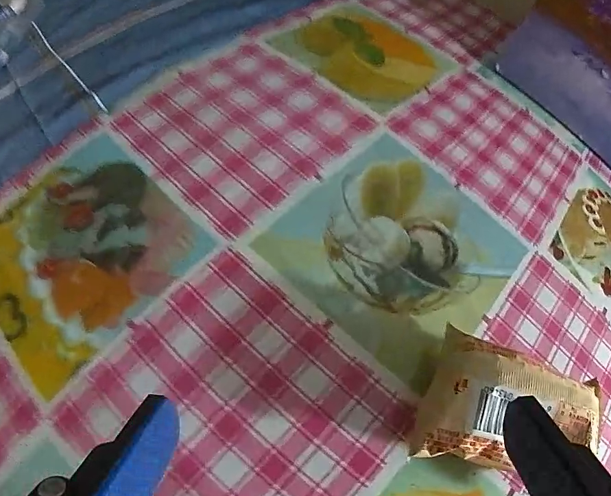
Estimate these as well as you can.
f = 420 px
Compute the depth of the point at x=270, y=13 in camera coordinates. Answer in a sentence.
In this image, the depth of the point at x=270, y=13 is roughly 30.9 cm.
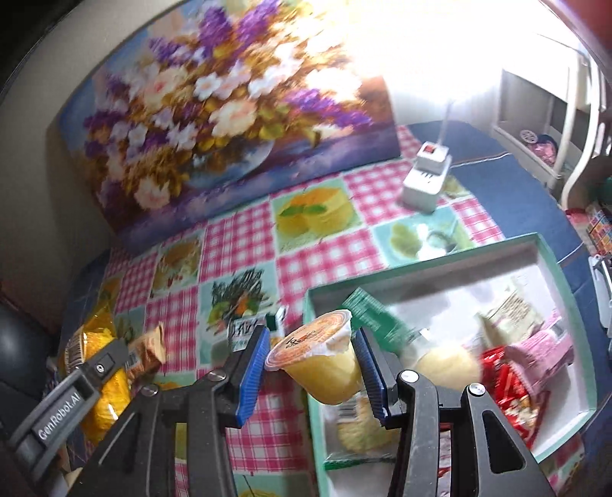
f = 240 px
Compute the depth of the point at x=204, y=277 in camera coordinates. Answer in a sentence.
In this image, the depth of the point at x=204, y=277 is roughly 31.5 cm.
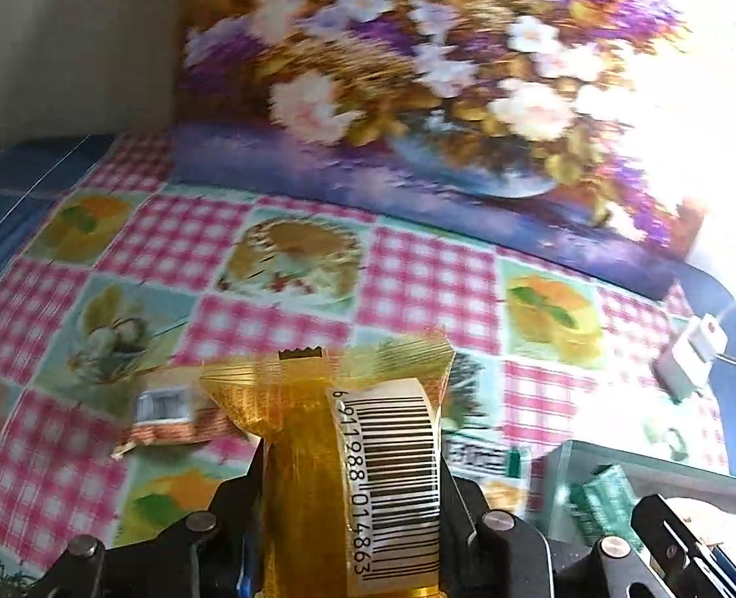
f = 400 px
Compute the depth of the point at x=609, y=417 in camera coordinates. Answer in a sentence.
In this image, the depth of the point at x=609, y=417 is roughly 28.3 cm.
